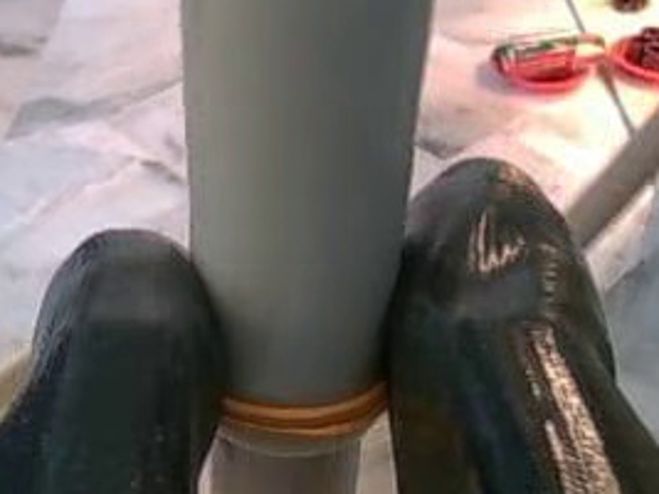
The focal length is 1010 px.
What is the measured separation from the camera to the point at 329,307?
0.092 meters

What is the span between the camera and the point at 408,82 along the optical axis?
3.39 inches

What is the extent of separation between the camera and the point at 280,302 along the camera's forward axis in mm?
91

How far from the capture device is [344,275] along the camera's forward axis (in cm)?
9.0

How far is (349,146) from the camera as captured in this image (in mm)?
83

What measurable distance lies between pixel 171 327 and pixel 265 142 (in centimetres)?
1.7

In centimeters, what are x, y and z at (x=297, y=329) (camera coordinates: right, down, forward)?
(-0.3, 0.8, 9.3)

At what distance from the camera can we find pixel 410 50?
0.084 m

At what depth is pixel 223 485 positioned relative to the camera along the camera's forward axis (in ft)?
0.375

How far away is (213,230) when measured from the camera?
0.091 m

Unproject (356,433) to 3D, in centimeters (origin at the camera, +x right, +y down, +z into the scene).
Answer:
(0.2, 1.9, 10.4)

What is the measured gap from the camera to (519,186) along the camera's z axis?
0.108m

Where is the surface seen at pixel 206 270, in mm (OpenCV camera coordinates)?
(-12, 2, 93)
